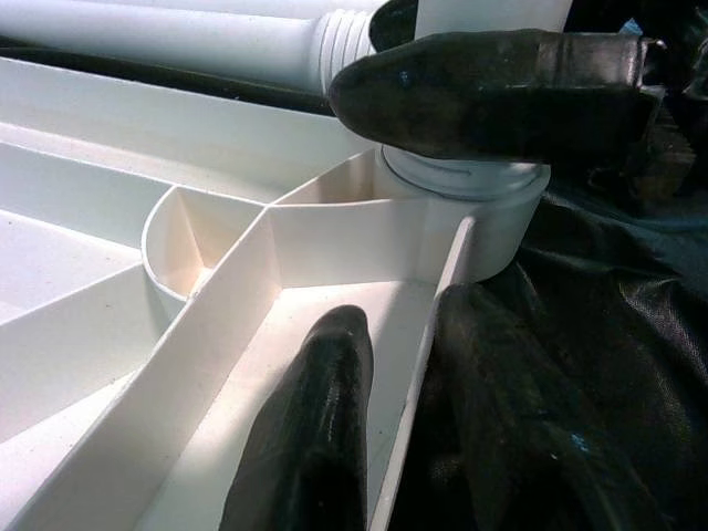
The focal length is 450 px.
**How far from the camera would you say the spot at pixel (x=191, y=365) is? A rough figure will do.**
It's about 0.11 m away.

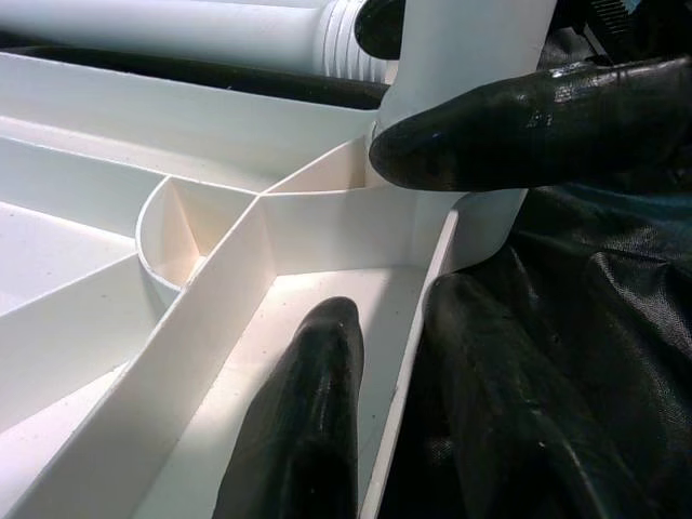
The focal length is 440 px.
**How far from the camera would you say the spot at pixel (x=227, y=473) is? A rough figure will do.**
It's about 0.06 m away.

